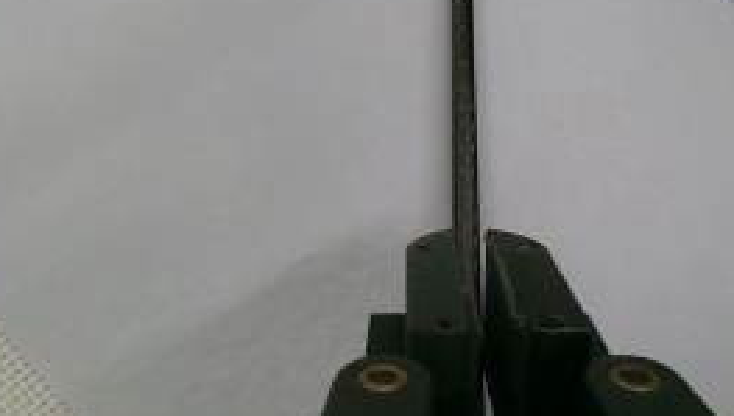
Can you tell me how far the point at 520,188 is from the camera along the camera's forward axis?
0.127 m

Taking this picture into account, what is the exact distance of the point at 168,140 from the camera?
5.06 inches

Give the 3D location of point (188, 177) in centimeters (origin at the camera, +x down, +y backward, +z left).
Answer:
(-0.6, -12.6, 3.5)

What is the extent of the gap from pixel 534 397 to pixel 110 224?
0.089 m

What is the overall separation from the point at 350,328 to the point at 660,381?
62 millimetres

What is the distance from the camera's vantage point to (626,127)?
0.133 m

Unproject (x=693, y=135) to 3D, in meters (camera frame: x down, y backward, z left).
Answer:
(-0.017, -0.132, -0.074)

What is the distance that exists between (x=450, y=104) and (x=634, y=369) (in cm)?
7.9

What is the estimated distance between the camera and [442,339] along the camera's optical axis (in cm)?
7.2

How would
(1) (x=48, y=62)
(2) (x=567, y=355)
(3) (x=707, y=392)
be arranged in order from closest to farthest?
(2) (x=567, y=355)
(3) (x=707, y=392)
(1) (x=48, y=62)

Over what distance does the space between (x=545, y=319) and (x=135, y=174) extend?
0.089 meters

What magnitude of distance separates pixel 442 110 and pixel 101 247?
0.243 feet

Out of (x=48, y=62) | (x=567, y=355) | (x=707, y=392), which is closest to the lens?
(x=567, y=355)

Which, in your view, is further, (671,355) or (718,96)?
(718,96)

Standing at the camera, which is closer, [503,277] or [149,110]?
[503,277]

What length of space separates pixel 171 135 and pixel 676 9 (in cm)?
12.1

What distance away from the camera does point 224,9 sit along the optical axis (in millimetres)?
140

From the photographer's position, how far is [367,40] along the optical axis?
0.139 meters

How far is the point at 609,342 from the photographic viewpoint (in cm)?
11.5

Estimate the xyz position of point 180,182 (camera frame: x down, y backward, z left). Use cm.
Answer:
(-0.5, -12.5, 3.7)

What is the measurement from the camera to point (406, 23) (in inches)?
5.53

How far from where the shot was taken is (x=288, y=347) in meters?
0.114
